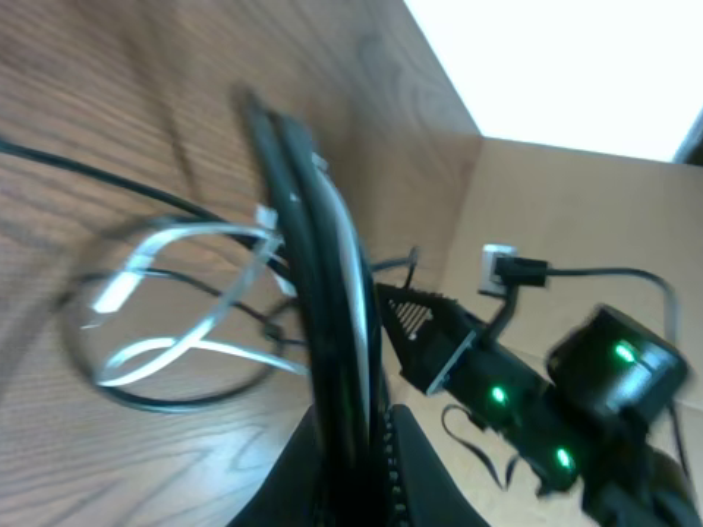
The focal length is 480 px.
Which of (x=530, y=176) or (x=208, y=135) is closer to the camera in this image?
(x=208, y=135)

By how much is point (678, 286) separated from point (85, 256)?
2.982 feet

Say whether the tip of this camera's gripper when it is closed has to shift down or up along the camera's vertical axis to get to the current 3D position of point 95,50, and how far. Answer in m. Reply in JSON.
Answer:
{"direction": "up", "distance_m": 0.157}

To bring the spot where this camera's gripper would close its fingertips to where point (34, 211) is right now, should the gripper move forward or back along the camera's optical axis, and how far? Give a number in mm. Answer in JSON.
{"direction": "forward", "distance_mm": 174}

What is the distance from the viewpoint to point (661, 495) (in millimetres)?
295

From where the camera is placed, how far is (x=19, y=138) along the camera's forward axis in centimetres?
25.3

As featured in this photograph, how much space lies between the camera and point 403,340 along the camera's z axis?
0.386 metres

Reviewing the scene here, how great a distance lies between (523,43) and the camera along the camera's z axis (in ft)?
1.986

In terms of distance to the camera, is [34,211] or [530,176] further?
[530,176]

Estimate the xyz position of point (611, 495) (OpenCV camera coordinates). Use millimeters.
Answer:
(167, 149, 299)

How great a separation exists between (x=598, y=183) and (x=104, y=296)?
0.877m

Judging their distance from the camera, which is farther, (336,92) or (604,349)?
(336,92)

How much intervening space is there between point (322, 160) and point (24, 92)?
11.58 inches

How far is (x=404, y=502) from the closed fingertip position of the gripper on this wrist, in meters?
0.032

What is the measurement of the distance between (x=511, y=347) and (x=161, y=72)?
0.815 m

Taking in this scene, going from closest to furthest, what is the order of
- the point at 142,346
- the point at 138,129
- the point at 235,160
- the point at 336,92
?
the point at 138,129, the point at 142,346, the point at 235,160, the point at 336,92

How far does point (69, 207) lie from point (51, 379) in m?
0.112

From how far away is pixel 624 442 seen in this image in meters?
0.310

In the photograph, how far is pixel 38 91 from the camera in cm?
25.6

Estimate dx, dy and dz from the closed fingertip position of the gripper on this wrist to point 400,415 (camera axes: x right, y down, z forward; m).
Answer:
(0.008, -0.006, -0.008)

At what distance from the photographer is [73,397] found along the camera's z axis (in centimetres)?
32.3

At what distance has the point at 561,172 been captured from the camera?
926 millimetres

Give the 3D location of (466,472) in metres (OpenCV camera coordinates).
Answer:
(0.230, 0.417, 0.941)

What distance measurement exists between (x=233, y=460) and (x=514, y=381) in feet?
1.051

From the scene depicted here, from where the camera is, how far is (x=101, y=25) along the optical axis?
27.4cm

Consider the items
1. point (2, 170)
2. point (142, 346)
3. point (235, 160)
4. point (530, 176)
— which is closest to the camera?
point (2, 170)

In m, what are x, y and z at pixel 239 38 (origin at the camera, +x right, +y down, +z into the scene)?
(-0.086, -0.173, 0.365)
